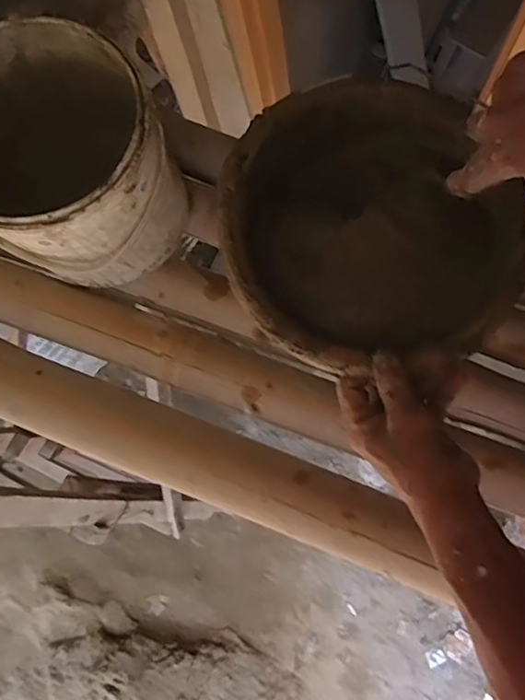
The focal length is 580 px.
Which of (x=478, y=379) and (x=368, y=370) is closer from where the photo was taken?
(x=368, y=370)

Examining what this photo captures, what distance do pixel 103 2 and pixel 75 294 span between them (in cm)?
40.6

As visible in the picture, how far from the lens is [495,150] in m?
0.337

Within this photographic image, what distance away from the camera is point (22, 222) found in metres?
0.440

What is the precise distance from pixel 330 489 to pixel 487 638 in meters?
0.224

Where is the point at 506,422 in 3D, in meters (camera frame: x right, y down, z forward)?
(0.250, 0.073, 0.579)

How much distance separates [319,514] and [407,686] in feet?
7.697

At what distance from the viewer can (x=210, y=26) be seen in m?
1.005

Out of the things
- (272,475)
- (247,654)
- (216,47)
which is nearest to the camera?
(272,475)

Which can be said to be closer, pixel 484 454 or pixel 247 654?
pixel 484 454

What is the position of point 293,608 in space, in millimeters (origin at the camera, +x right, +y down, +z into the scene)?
(140, 1058, 2509)

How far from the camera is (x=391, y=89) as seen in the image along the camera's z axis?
46.2 centimetres

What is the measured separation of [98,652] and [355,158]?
2.418 metres

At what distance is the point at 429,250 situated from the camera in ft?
1.468

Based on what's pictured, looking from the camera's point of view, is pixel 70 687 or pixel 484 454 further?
pixel 70 687

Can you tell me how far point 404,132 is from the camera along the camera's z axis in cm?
48.1

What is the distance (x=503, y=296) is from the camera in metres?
0.437

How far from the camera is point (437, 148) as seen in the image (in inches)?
18.98

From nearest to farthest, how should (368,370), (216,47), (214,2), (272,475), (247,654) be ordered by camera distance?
(368,370)
(272,475)
(214,2)
(216,47)
(247,654)

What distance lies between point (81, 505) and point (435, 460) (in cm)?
101.7

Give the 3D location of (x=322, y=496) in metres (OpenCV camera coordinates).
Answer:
(0.059, 0.137, 0.560)

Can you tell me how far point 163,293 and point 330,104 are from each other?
26.1 cm

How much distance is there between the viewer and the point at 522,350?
591mm
